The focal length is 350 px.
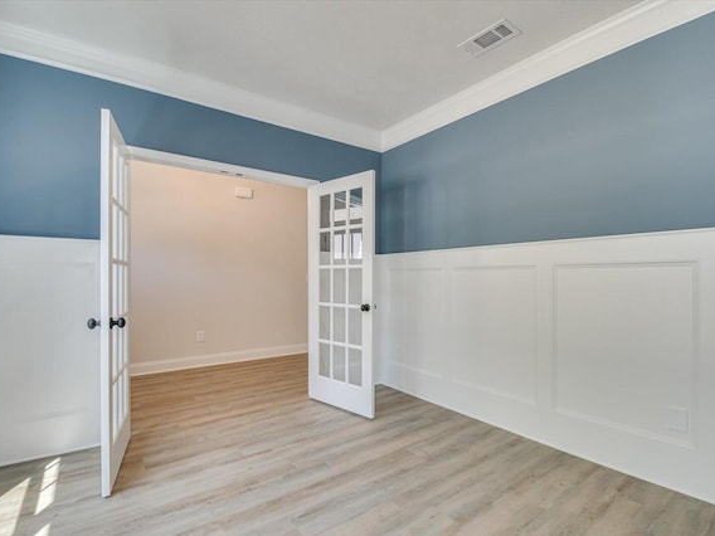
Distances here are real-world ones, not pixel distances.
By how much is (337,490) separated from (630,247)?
225cm

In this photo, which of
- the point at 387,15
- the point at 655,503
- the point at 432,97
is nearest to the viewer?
the point at 655,503

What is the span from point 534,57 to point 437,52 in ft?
2.37

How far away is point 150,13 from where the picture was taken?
218 cm

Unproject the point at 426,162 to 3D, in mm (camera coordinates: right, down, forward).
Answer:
(695, -1055, 3494)

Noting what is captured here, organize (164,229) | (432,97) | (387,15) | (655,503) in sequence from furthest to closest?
(164,229)
(432,97)
(387,15)
(655,503)

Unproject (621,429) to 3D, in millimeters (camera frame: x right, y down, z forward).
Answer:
(1622, 993, 2104)

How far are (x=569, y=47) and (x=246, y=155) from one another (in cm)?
263

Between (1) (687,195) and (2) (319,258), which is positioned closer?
(1) (687,195)

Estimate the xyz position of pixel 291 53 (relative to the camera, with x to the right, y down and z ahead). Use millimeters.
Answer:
(-474, -1556, 2549)

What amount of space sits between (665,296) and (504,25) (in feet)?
6.32

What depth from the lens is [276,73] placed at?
281 cm

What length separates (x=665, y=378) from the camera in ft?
6.41

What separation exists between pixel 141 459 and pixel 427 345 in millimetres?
2411

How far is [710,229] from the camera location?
181 centimetres

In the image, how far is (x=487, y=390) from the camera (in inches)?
112

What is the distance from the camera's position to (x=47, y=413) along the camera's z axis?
2366 millimetres

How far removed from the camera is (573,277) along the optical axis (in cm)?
236

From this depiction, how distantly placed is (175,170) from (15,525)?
392cm

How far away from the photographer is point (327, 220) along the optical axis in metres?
3.39

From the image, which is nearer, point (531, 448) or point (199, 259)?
point (531, 448)

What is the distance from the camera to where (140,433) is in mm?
2684

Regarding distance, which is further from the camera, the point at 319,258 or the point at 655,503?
the point at 319,258
